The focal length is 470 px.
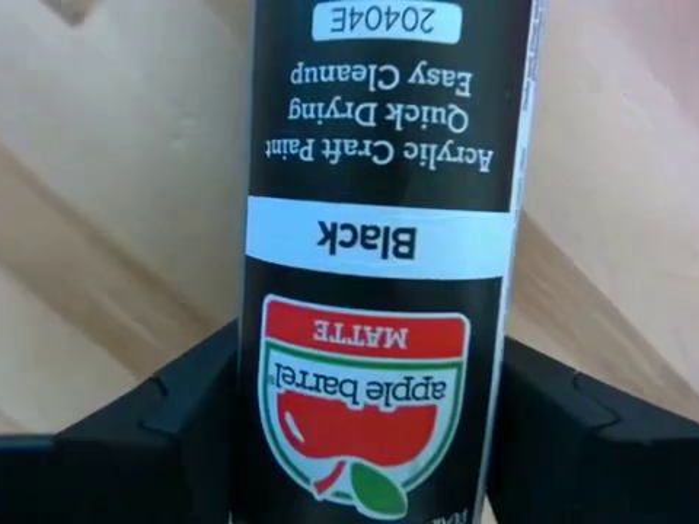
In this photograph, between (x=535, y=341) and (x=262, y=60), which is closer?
(x=262, y=60)

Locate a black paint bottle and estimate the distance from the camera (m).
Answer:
(383, 219), 0.064 m

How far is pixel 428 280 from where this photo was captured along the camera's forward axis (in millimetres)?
65

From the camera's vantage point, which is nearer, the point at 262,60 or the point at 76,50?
the point at 262,60

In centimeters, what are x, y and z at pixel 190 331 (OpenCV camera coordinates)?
(-4.1, 1.8, 11.8)

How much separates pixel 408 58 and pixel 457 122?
0.034 feet

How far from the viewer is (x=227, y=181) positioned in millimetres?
112

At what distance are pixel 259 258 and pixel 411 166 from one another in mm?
26

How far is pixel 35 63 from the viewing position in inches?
4.08

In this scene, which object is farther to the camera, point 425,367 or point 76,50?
point 76,50

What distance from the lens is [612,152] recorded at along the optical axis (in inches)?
4.70

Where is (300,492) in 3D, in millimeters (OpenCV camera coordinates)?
(-7, 34, 70)

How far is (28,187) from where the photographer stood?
0.11 metres

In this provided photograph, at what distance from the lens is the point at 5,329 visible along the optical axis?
4.49 inches

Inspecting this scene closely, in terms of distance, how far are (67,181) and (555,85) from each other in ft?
0.39

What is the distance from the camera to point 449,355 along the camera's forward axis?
68 mm

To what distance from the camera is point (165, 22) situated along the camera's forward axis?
10.5cm
